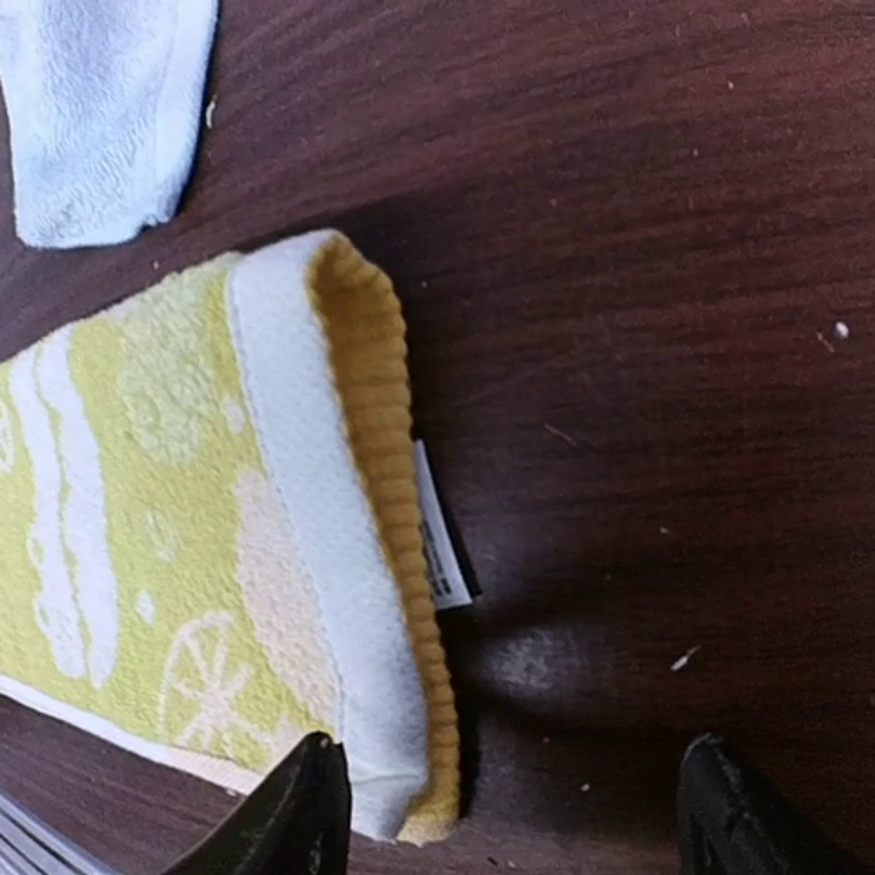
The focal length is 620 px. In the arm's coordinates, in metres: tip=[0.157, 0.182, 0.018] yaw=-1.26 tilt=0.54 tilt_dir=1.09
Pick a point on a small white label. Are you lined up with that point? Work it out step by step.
Small white label: pixel (449, 587)
Where the gripper would land: (536, 733)
Gap right in the picture: about -0.016 m
Gap up in the picture: about 0.026 m
Picture right, in the arm's axes = (cos(yaw), sin(yaw)) = (cos(-1.26), sin(-1.26)) = (0.306, -0.952)
Picture up, in the arm's axes = (-sin(yaw), cos(yaw)) = (0.952, 0.306)
Move = gap right * picture right + gap up * picture up = -0.016 * (0.306, -0.952) + 0.026 * (0.952, 0.306) = (0.020, 0.023) m
Target = tip + move = (0.157, 0.182) + (0.020, 0.023) = (0.177, 0.205) m
Length of the move = sqrt(0.020^2 + 0.023^2) = 0.030 m
Lined up (within 0.02 m)? 0.030 >= 0.02, so no
